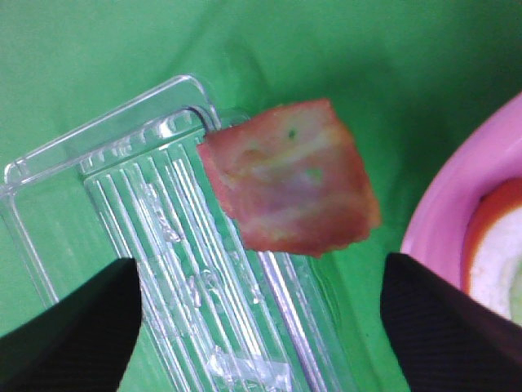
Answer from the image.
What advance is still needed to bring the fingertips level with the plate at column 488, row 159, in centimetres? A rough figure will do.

4 cm

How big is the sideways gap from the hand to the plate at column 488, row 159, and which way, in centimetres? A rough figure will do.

right by 8 cm

